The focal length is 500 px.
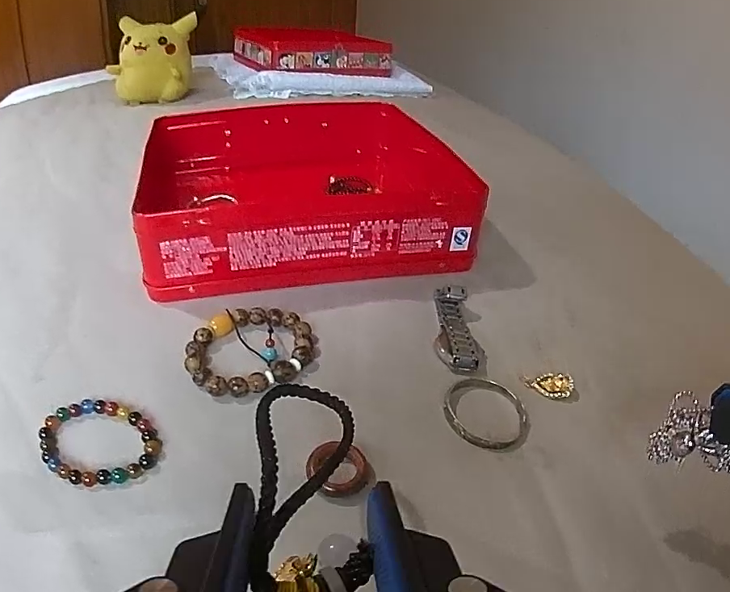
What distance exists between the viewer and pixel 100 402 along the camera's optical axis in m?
0.24

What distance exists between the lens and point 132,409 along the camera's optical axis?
241mm

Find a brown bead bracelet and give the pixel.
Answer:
[253, 352]

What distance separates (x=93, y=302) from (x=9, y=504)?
6.43 inches

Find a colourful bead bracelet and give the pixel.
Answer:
(102, 442)

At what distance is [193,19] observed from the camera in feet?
2.20

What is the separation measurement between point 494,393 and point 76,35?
7.335 feet

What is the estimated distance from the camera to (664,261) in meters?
0.46

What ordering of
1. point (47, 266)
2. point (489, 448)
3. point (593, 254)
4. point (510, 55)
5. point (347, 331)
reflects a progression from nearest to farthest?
1. point (489, 448)
2. point (347, 331)
3. point (47, 266)
4. point (593, 254)
5. point (510, 55)

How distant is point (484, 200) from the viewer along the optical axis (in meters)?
0.35

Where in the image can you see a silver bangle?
(485, 414)

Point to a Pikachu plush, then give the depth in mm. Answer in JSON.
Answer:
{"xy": [152, 59], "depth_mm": 662}

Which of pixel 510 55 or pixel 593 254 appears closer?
pixel 593 254

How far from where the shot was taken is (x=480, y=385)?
0.28 metres

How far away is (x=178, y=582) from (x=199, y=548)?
1.2 centimetres

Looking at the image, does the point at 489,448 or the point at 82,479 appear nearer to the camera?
the point at 82,479

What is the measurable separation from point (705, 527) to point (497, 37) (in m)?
1.68

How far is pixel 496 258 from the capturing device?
1.319ft

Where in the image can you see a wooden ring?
(340, 466)

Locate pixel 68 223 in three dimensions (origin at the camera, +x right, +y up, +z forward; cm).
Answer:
(-27.0, 7.7, 39.8)

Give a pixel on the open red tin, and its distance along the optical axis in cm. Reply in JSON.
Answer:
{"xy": [312, 208], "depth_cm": 31.2}

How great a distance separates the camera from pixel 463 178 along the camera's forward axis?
383 millimetres

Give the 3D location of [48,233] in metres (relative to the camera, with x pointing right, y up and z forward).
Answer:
(-0.283, 0.067, 0.382)
